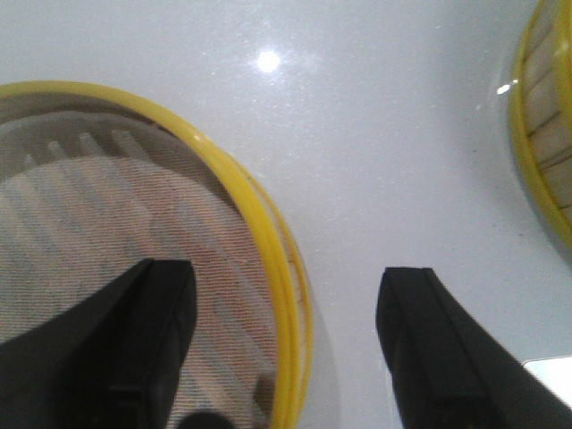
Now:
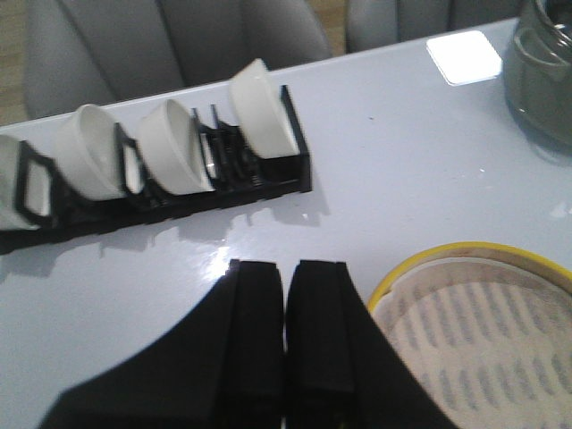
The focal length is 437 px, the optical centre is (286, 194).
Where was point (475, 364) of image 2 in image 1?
out of view
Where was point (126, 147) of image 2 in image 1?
out of view
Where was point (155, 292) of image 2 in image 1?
out of view
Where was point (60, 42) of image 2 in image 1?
out of view
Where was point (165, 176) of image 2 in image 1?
out of view
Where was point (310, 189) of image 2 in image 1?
out of view
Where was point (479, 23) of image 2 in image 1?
out of view
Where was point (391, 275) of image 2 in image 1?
out of view
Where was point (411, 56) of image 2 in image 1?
out of view
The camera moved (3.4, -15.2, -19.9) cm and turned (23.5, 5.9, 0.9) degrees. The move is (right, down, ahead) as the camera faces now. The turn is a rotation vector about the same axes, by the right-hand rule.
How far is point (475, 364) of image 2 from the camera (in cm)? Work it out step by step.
In image 1: out of view, so can't triangulate
Depth ≈ 35.7 cm
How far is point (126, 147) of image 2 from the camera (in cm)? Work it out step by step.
In image 1: out of view, so can't triangulate
Depth ≈ 54.7 cm
